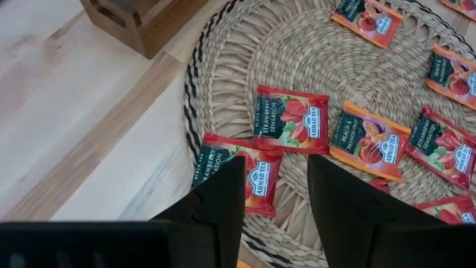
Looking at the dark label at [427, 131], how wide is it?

2.6 cm

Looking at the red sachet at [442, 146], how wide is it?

7.3 cm

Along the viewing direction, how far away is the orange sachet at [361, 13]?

34.4 cm

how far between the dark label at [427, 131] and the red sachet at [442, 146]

2.1 cm

